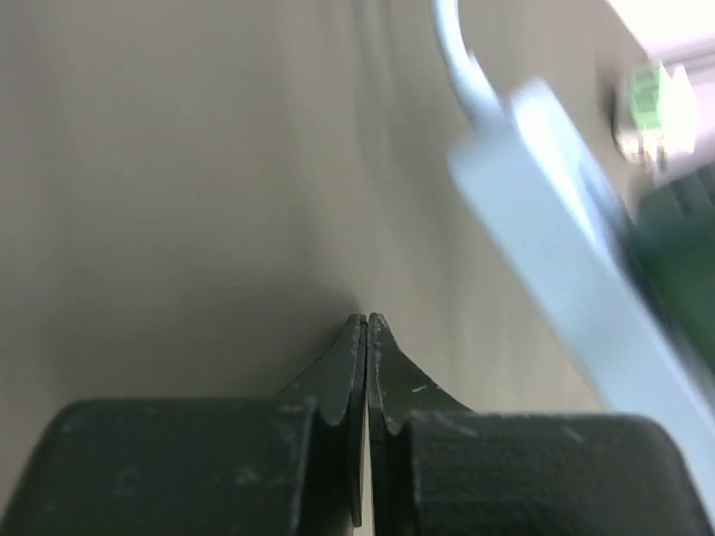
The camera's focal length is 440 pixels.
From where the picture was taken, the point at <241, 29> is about 12.1 cm away.
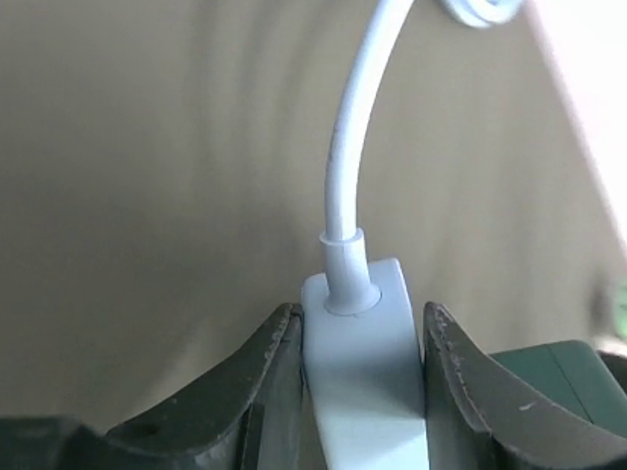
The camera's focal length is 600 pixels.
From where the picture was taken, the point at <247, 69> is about 16.7 cm away.
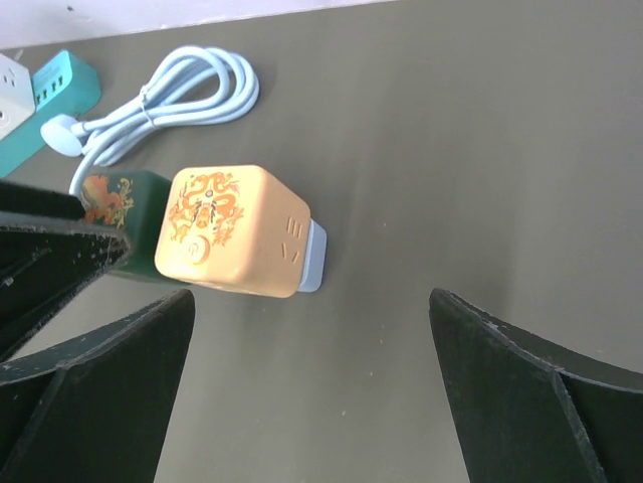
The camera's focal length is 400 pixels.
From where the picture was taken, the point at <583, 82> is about 21.9 cm away.
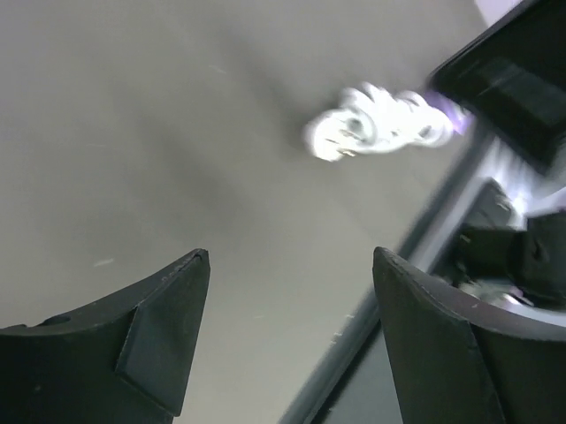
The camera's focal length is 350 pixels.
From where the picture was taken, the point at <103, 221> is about 23.4 cm away.
